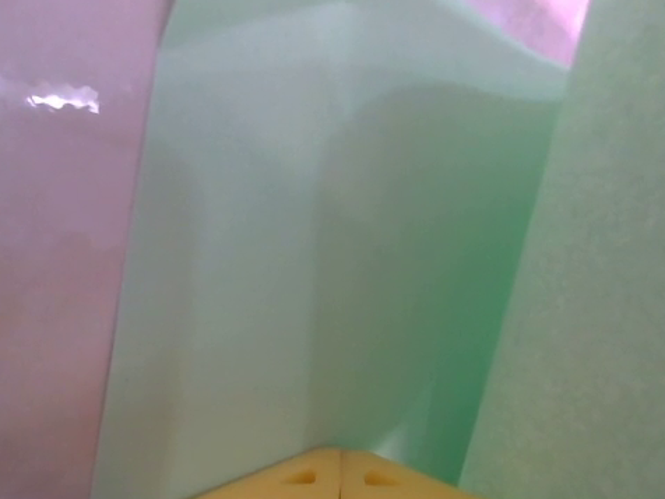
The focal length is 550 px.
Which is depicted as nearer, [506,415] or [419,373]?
[506,415]

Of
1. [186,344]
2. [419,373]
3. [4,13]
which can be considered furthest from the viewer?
[419,373]

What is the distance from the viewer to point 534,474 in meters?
0.06

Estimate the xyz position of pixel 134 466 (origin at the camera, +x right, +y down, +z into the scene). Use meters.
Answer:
(-0.024, 0.026, 0.064)

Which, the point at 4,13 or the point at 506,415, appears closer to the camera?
the point at 4,13

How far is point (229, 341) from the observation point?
69 mm

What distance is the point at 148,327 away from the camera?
2.40 inches

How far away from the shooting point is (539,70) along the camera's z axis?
0.10 metres

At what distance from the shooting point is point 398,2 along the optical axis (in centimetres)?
7.4

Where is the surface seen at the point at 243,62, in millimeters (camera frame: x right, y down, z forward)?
(-10, -20, 61)

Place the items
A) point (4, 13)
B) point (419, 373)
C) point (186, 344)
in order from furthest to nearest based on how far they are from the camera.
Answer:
point (419, 373) → point (186, 344) → point (4, 13)

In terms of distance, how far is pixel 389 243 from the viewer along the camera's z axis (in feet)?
0.28

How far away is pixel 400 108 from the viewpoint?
0.08 m

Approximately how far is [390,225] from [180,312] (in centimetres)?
3.6

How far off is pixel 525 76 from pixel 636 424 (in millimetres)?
69

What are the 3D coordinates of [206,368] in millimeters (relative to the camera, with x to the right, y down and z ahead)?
(-16, 15, 68)

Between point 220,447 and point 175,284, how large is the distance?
1.00 inches

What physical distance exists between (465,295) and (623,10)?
5.4 centimetres

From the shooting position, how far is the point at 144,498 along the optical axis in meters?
0.07

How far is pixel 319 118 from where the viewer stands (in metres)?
0.07

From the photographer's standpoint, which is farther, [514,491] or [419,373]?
[419,373]

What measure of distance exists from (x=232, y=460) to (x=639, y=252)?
5.7 cm
